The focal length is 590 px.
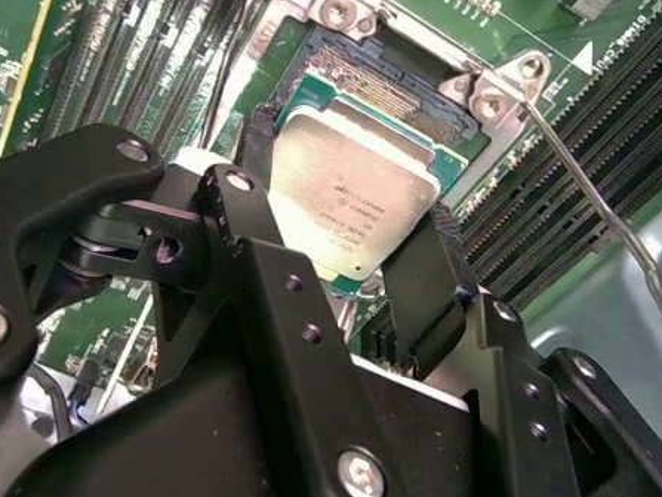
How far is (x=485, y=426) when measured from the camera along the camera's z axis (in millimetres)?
92

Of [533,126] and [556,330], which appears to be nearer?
[533,126]

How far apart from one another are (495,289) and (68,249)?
0.139 m

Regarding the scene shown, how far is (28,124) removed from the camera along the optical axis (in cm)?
14.0

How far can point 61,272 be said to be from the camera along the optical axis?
98 mm

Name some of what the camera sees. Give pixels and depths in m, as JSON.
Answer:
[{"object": "cpu", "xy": [354, 179], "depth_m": 0.146}]

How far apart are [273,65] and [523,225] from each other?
8.8cm

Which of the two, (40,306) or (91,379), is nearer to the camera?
(40,306)

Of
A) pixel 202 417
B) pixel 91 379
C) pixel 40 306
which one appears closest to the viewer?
pixel 202 417

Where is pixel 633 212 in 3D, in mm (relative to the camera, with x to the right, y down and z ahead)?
(87, -11, 173)

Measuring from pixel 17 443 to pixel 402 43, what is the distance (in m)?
0.123

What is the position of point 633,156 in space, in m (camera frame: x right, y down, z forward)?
(0.082, -0.025, 0.162)

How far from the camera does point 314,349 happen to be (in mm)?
78

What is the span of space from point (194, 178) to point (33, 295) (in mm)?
40

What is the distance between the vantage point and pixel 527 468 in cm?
8.2

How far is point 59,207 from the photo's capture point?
84mm

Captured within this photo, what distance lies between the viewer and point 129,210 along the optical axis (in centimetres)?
10.0

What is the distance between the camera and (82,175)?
0.092m
